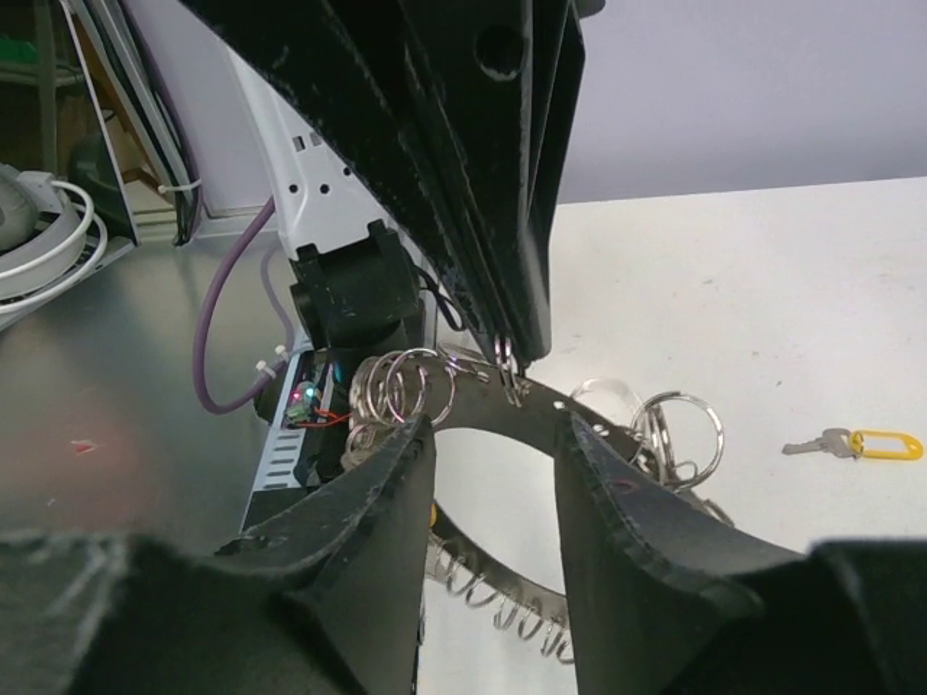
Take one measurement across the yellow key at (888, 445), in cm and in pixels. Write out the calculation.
True size ≈ 5.0 cm
Edges: (849, 442), (922, 448)
Apparent size = √((922 − 849)² + (448 − 442)²) = 73 px
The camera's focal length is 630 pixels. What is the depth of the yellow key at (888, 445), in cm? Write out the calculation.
Distance from the camera = focal length × true size ÷ apparent size = 630 × 5.0 ÷ 73 = 43.2 cm
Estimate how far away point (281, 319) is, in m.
0.591
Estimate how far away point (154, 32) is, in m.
0.612
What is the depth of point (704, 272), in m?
0.592
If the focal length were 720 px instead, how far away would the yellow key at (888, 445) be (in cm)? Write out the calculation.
Distance from the camera = focal length × true size ÷ apparent size = 720 × 5.0 ÷ 73 = 49.3 cm
